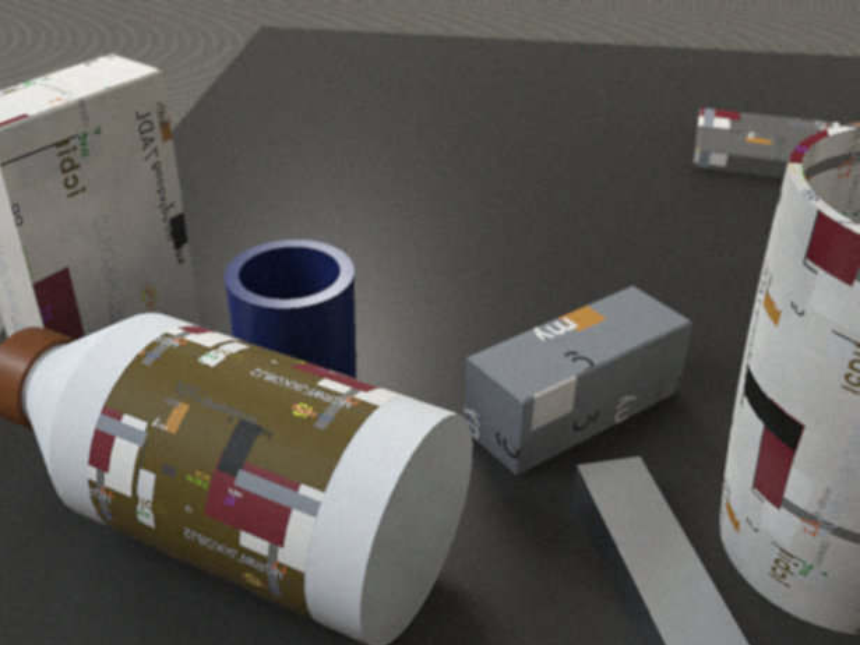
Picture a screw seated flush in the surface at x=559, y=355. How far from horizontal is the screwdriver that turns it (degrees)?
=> 90 degrees.
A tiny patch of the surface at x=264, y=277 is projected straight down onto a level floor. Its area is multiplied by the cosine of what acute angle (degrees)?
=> 90 degrees.
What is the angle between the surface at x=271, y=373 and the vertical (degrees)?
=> 81 degrees.
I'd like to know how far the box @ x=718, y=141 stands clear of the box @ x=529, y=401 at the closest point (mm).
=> 171 mm.
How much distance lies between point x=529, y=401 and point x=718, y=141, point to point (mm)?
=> 262 mm.
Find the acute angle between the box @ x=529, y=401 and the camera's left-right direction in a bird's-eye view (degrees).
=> 36 degrees.
